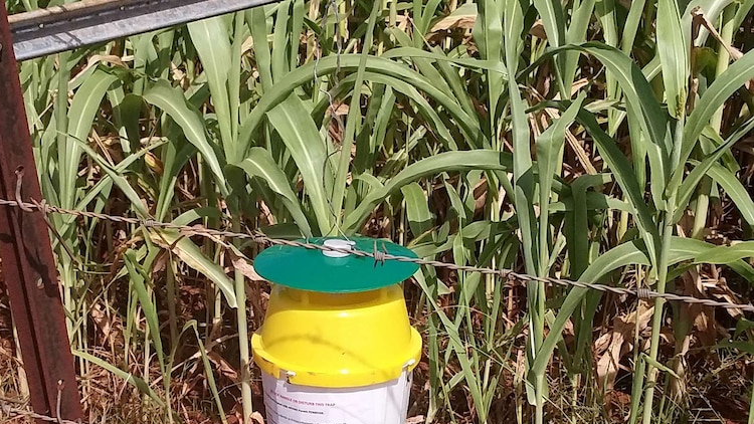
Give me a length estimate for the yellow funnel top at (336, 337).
Approximately 0.16 m.
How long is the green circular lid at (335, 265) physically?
Approximately 0.15 m.
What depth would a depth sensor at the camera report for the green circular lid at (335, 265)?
Approximately 1.44 m.
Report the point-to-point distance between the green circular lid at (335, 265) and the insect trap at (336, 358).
Approximately 0.09 m.
